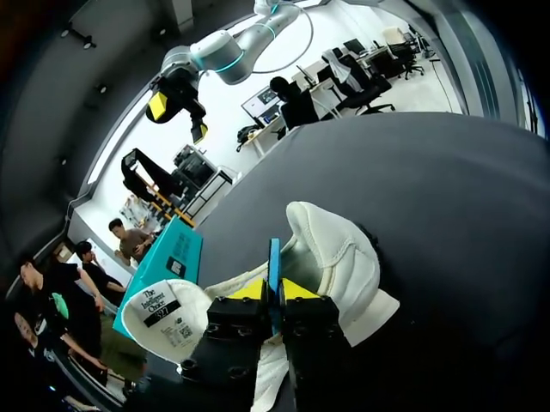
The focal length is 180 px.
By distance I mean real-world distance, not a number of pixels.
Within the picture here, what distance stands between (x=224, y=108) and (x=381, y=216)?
3.112 meters

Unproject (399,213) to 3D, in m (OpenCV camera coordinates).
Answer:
(0.150, 0.004, 0.180)

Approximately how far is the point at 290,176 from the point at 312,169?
0.075m

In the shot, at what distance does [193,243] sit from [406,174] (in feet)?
2.015

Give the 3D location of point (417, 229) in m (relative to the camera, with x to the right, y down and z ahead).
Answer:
(0.154, 0.021, 0.150)

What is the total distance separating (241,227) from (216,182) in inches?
103.46

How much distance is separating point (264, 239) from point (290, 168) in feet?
0.823

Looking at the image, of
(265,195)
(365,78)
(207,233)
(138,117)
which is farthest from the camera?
(138,117)

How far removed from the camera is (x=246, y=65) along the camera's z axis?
37.3 cm

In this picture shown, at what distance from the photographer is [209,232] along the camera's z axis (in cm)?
64.8

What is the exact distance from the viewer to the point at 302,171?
447 millimetres

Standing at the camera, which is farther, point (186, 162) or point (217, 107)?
point (217, 107)

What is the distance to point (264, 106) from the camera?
8.695ft

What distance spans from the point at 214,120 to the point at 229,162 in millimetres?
778

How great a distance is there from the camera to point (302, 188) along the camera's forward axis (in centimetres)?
38.5

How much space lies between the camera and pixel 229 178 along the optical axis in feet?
9.243

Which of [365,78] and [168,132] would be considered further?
[168,132]

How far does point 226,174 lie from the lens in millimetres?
2776

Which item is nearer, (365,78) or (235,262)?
(235,262)

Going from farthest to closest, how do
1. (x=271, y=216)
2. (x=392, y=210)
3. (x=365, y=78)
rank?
1. (x=365, y=78)
2. (x=271, y=216)
3. (x=392, y=210)

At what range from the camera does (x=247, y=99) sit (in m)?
2.647

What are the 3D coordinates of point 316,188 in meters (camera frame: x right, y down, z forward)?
(0.084, -0.043, 0.348)

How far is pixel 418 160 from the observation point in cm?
19.8
